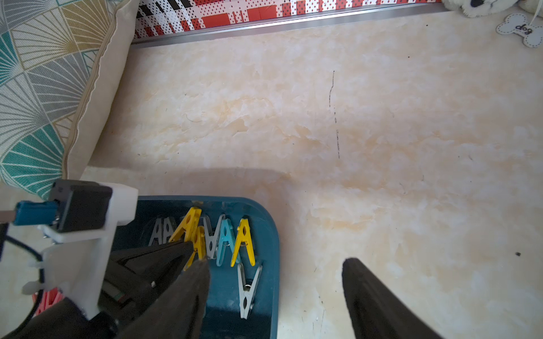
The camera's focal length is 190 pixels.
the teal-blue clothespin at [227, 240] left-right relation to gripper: left
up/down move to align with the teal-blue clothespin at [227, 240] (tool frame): 11.3 cm down
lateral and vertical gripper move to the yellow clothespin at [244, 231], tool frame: 3.9 cm left and 10.2 cm down
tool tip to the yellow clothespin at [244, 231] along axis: 13.5 cm
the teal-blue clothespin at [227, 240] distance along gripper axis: 12.9 cm
